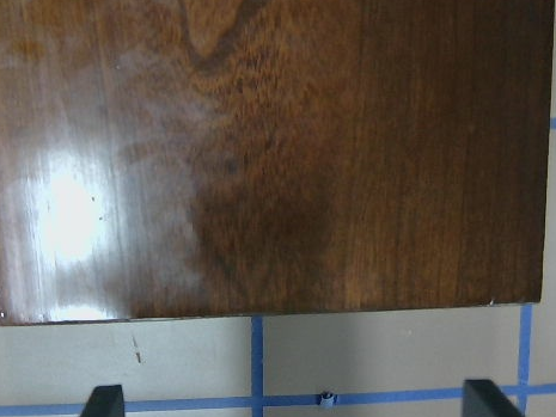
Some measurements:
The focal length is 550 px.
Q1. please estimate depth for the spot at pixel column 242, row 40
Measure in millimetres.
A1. 241 millimetres

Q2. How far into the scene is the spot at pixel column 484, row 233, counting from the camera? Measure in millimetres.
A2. 269 millimetres

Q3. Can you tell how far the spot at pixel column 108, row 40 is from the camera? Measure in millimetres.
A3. 235 millimetres

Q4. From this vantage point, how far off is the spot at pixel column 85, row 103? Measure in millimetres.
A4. 238 millimetres

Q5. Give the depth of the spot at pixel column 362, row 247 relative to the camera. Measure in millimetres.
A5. 263 millimetres

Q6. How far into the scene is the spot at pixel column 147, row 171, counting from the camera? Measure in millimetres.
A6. 246 millimetres

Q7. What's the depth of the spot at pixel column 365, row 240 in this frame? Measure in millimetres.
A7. 263 millimetres

